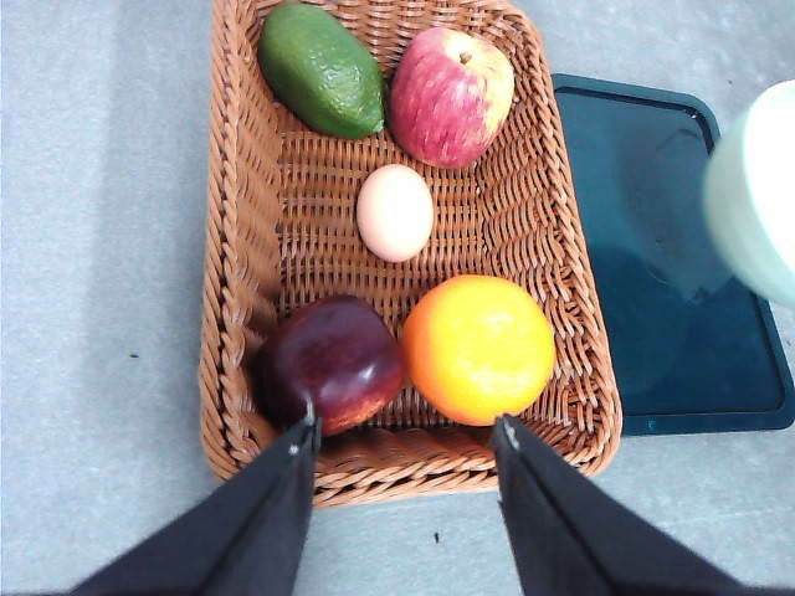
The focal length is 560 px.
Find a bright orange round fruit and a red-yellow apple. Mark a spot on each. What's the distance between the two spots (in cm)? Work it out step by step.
Bright orange round fruit: at (478, 344), depth: about 26.5 cm
Red-yellow apple: at (451, 96), depth: about 30.6 cm
Difference across the image: about 13.2 cm
Depth difference = 30.6 - 26.5 = 4.1 cm
Distance = sqrt(difference across the image^2 + depth difference^2) = sqrt(13.2^2 + 4.1^2) = 13.8 cm
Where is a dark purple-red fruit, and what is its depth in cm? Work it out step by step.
Pixel: (332, 356)
Edges: (270, 418), (382, 322)
Apparent span = sqrt((382 - 270)^2 + (418 - 322)^2) = 148 px
True span: about 6.7 cm
Depth = focal length * true span / apparent span = 560 * 6.7 / 148 = 25.4 cm
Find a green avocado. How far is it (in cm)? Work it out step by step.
Pixel: (321, 71)
Edges: (289, 107), (357, 39)
Apparent span = sqrt((357 - 289)^2 + (107 - 39)^2) = 96 px
True span: about 5.5 cm
Depth = focal length * true span / apparent span = 560 * 5.5 / 96 = 32.1 cm
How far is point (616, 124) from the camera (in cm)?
43.9
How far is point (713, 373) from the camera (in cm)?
38.4
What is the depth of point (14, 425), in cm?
26.3
